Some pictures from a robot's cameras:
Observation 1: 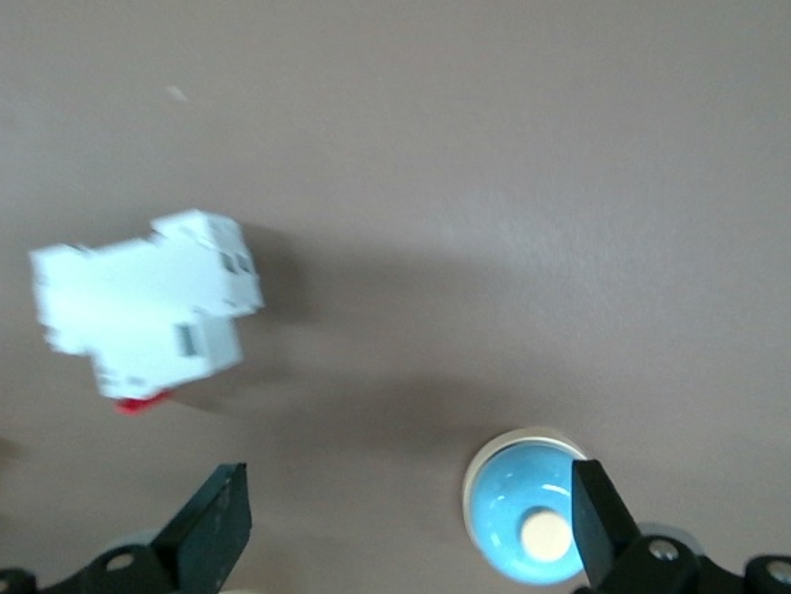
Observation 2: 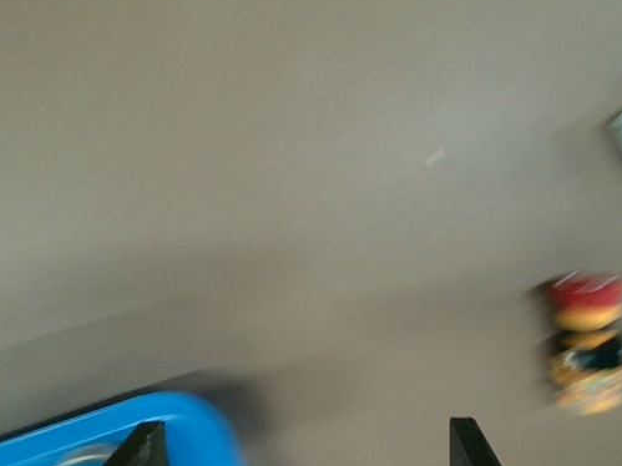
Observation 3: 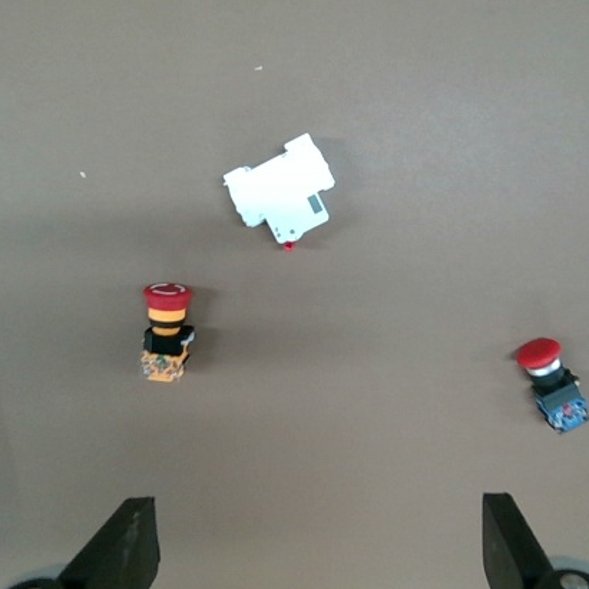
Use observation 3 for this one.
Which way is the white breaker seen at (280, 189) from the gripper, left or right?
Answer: Left.
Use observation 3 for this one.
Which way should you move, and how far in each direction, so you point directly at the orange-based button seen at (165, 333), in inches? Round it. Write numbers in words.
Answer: Left: six inches; up: zero inches.
